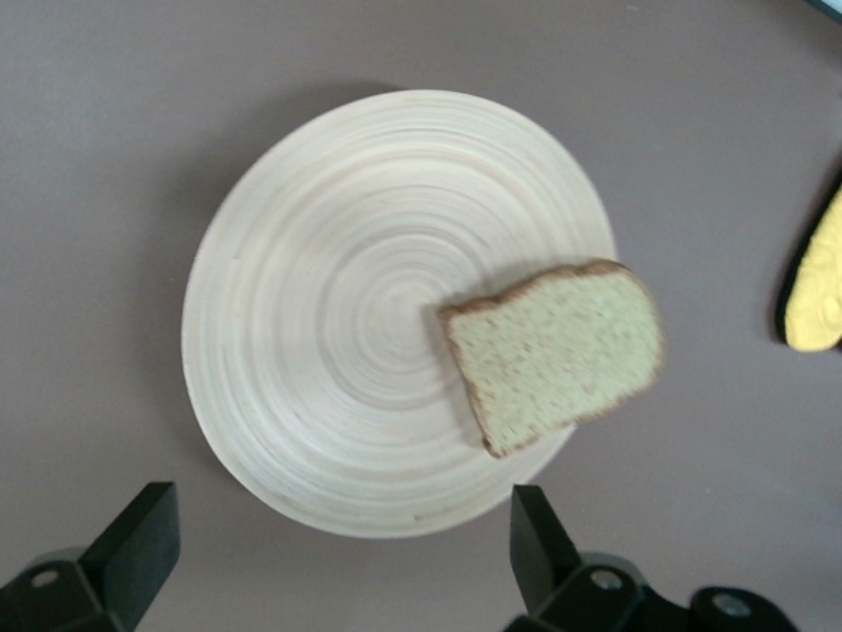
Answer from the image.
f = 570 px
Operator: Would the gripper have to move left or right to meet the plate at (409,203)?
Robot: right
Operator: Looking down the gripper's axis, how far ahead of the tips is the plate?
Robot: 22.1 centimeters
Operator: Do we move right or left to line up with the bread at (555,352)?
Robot: right
Operator: What vertical offset, in the gripper frame, lies between the bread at (555,352) and the gripper's approach axis?
Robot: up by 0.7 centimeters
Operator: Please tell me if, in the camera image, the end effector must shift up or down to be aimed at the plate.
Robot: up
